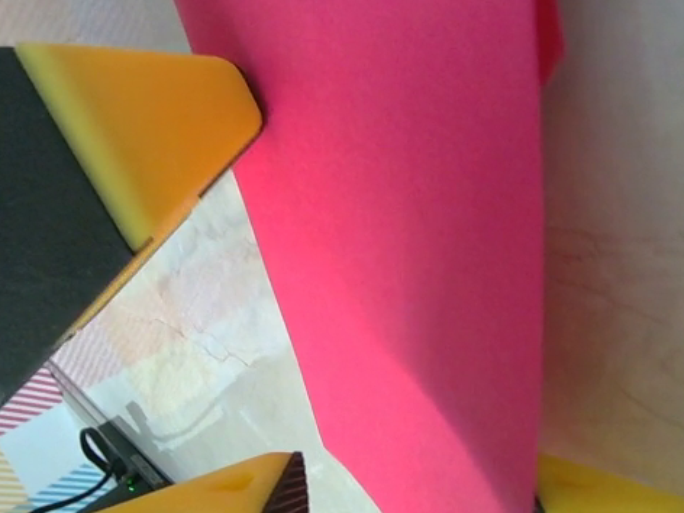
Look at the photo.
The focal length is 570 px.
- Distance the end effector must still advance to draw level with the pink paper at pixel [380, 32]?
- 22 mm along the approach axis.
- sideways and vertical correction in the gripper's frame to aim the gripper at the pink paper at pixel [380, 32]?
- You'd move 3 mm left and 66 mm up.
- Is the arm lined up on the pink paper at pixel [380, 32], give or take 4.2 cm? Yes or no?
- No.
